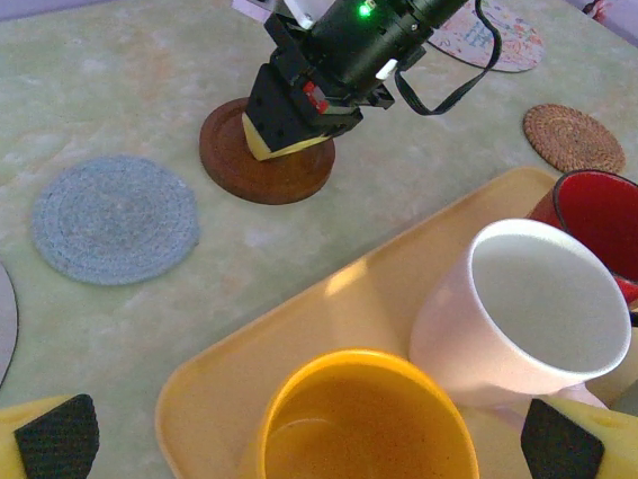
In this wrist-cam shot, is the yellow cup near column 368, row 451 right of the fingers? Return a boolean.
True
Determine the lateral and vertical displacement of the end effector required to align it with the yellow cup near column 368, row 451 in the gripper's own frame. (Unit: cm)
3.2 centimetres right, then 13.5 centimetres down.
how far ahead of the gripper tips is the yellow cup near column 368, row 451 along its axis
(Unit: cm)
About 8.6 centimetres.
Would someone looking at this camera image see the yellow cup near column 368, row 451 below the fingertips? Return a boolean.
True.
